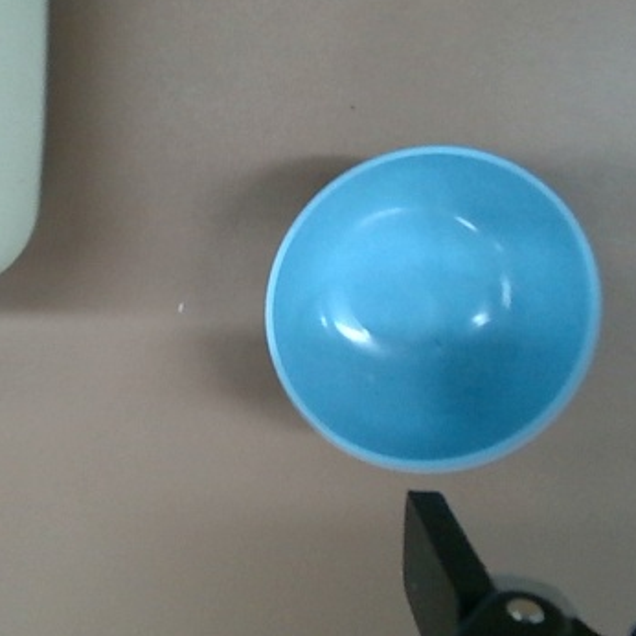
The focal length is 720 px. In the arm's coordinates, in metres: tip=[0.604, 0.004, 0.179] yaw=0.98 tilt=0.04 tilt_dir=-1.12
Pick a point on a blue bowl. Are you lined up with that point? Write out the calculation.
Blue bowl: at (434, 306)
Going straight down, the gripper lands at: (225, 348)
Gap right in the image ≈ 0.096 m
Gap up in the image ≈ 0.021 m
Image right, in the arm's axes = (cos(yaw), sin(yaw)) = (cos(0.98), sin(0.98)) = (0.557, 0.830)
Image up, in the arm's axes = (-sin(yaw), cos(yaw)) = (-0.830, 0.557)
Move = gap right * image right + gap up * image up = 0.096 * (0.557, 0.830) + 0.021 * (-0.830, 0.557) = (0.036, 0.091) m
Goal = tip + move = (0.604, 0.004) + (0.036, 0.091) = (0.640, 0.095) m
Distance to move = sqrt(0.036^2 + 0.091^2) = 0.098 m
Lined up (within 0.02 m)? 0.098 >= 0.02, so no
